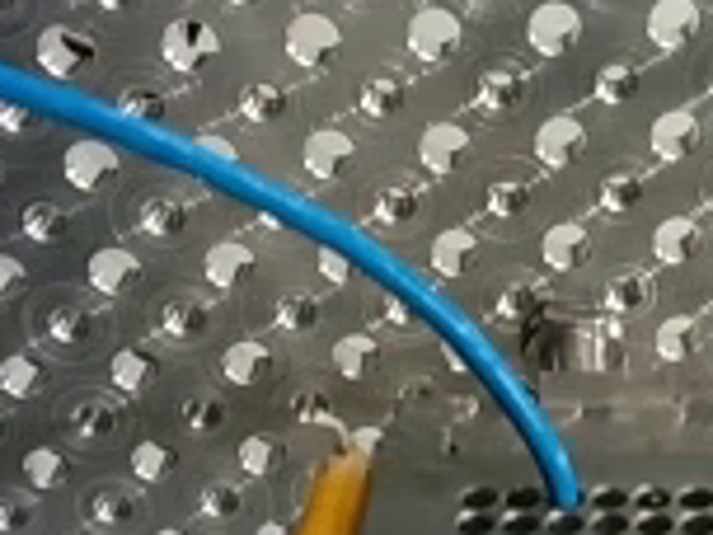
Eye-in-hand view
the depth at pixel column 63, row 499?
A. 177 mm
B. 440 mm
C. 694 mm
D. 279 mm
D. 279 mm
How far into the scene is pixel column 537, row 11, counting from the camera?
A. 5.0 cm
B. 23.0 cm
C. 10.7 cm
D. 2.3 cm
B. 23.0 cm
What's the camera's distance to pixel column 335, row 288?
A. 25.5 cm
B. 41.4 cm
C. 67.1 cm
A. 25.5 cm
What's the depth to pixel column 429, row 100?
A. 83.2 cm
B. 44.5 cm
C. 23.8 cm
C. 23.8 cm
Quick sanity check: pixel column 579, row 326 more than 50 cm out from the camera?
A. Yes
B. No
B. No
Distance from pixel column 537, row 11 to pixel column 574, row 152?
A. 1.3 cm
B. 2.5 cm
B. 2.5 cm
